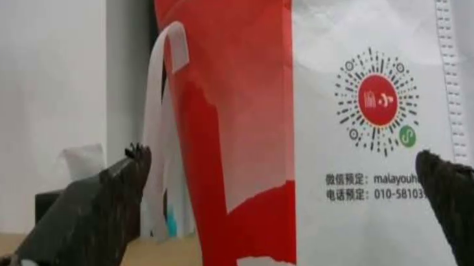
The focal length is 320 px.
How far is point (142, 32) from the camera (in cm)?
103.9
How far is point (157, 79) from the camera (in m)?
0.227
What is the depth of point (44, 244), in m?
0.074
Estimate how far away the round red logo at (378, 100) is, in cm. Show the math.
Real span ≈ 2.2 cm
Edges: (358, 100), (397, 100)
Span in the image = 397 - 358 = 39 px
Distance = focal length × real span / span in the image = 320 × 2.2 / 39 = 18.1 cm
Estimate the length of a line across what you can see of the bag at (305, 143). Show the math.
Real span ≈ 20.2 cm
Edges: (151, 144), (467, 142)
Span in the image = √((467 - 151)² + (144 - 142)²) = 316 px
